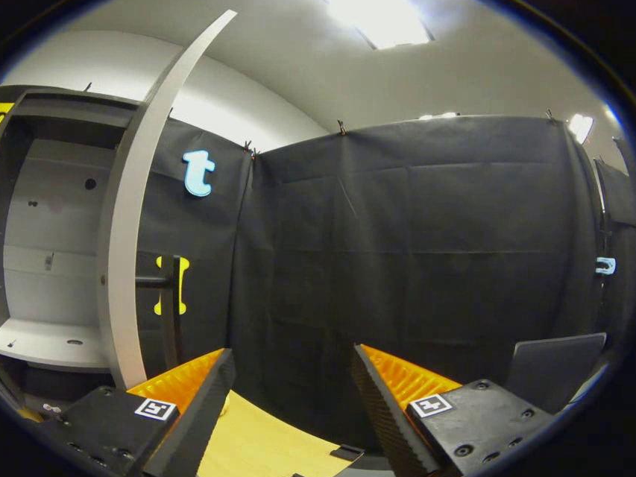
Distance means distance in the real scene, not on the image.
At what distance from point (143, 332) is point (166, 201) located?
693mm

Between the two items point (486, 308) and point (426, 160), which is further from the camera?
point (426, 160)

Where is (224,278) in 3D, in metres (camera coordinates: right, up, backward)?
(-0.488, -0.240, -1.166)

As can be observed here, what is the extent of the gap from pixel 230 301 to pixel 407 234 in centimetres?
96.6

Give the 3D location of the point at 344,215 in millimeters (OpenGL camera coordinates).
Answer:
(113, 111, -985)

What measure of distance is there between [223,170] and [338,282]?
0.891 m

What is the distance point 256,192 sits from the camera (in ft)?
4.135

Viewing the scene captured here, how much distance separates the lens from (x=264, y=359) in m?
1.041

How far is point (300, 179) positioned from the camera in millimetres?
1129

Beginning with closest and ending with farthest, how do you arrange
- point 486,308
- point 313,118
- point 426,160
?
point 486,308 → point 426,160 → point 313,118

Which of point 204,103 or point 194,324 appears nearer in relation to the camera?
point 194,324

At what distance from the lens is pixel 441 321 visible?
2.410 ft

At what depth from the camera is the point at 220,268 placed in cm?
114.8

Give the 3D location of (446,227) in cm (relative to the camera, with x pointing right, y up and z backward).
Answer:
(47.9, 4.7, -79.4)

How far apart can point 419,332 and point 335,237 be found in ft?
1.800

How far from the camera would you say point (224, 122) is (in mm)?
1308

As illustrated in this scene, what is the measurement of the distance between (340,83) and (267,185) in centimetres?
143.7

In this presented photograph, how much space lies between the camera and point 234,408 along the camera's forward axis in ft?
1.875

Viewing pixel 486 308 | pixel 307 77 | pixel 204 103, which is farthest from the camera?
pixel 307 77

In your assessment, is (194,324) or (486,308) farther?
(194,324)

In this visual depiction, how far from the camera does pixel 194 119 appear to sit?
111.6cm

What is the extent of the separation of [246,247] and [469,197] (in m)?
1.084

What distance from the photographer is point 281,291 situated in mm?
1066
